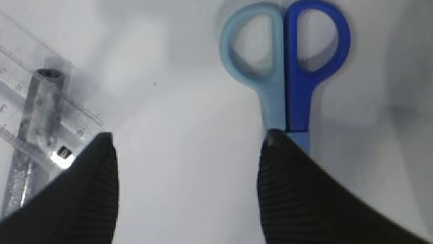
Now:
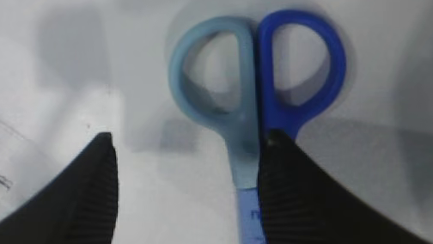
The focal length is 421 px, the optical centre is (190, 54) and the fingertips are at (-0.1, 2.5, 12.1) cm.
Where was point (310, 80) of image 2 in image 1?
[323, 52]
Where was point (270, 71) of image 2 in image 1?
[294, 46]
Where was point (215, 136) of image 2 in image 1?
[251, 93]
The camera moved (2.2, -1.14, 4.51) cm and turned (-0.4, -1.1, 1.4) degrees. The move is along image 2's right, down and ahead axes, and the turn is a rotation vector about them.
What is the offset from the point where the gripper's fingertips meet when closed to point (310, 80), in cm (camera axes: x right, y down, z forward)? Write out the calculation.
Same point in image 1: (323, 52)
Lens distortion: small
With the camera's turn undone = (323, 52) rotated by (0.4, 1.1, -1.4) degrees = (332, 46)
Disparity in y = 46 - 80 = -34 px
Pixels from centre = 46 - 54 = -8 px
Depth = (focal length * move down - pixels from centre * move ahead) / disparity = (421 * (-1.14) - (-8) * 4.51) / (-34) = (-479.94 - (-36.08)) / (-34) = -443.86 / (-34) = 13.1 cm
Right of the camera = (x - centre x) * depth / focal length = (310 - 190) * 13.1 / 421 = 3.7 cm
Down from the camera = (y - centre y) * depth / focal length = (80 - 54) * 13.1 / 421 = 0.8 cm
Offset = (right, down, depth) - fingertips = (3.7, 0.8, 13.1) - (-0.1, 2.5, 12.1) = (3.8, -1.7, 1.0) cm
Between the fingers? no
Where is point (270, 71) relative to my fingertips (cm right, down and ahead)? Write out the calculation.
Same point in image 1: (294, 46)
Lens distortion: small
With the camera's turn undone = (294, 46) rotated by (0.4, 1.1, -1.4) degrees = (302, 40)
Disparity in x = 302 - 270 = 32 px
Pixels from centre = 302 - 190 = 112 px
Depth = (focal length * move right - pixels from centre * move ahead) / disparity = (421 * 2.2 - 112 * 4.51) / 32 = (926.2 - 505.12) / 32 = 421.08 / 32 = 13.2 cm
Right of the camera = (x - centre x) * depth / focal length = (270 - 190) * 13.2 / 421 = 2.5 cm
Down from the camera = (y - centre y) * depth / focal length = (71 - 54) * 13.2 / 421 = 0.5 cm
Offset = (right, down, depth) - fingertips = (2.5, 0.5, 13.2) - (-0.1, 2.5, 12.1) = (2.6, -2.0, 1.1) cm
Between the fingers? no
